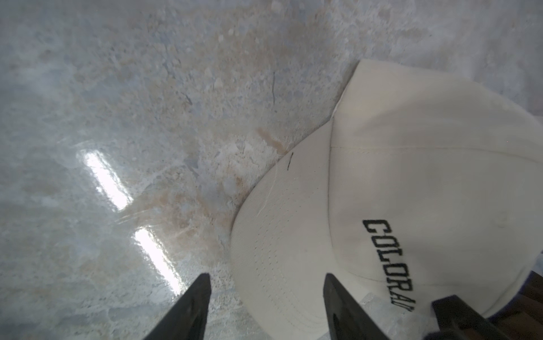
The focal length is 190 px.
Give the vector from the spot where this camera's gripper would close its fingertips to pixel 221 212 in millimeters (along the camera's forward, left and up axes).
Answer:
(38, 33, 24)

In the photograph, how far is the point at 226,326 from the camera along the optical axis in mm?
156

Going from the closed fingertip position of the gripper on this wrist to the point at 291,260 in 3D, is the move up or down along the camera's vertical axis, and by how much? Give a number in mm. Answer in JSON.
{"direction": "down", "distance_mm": 21}

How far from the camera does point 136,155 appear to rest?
0.358 feet

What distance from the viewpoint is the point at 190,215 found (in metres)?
0.13

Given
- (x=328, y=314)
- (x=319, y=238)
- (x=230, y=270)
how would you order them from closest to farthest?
(x=328, y=314) → (x=230, y=270) → (x=319, y=238)

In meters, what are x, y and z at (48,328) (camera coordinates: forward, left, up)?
(0.112, 0.130, -0.086)

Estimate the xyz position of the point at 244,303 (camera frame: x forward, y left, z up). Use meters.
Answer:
(0.157, 0.019, -0.101)

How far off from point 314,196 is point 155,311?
140 mm

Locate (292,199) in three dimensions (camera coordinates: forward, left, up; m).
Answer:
(0.151, -0.019, -0.020)

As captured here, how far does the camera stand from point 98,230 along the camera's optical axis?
110 mm

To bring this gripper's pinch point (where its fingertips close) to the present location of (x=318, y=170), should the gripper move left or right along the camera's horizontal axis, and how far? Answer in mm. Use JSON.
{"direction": "right", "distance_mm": 41}

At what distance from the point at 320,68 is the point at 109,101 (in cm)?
13.1

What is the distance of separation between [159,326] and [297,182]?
0.11m

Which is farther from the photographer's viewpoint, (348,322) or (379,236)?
(379,236)

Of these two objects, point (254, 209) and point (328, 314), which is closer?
point (328, 314)

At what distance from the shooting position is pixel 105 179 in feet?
0.35

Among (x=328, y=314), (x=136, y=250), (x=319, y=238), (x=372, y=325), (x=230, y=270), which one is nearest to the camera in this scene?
(x=372, y=325)

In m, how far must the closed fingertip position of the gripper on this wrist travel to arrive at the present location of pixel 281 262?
0.07

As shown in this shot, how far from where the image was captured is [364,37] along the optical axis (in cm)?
14.3

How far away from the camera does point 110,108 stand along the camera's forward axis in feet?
0.33

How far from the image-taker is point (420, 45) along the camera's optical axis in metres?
0.16

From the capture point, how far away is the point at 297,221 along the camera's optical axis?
0.16 meters

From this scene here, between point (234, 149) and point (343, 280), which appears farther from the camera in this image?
point (343, 280)

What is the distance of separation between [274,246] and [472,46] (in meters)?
0.26

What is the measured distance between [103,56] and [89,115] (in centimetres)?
2.9
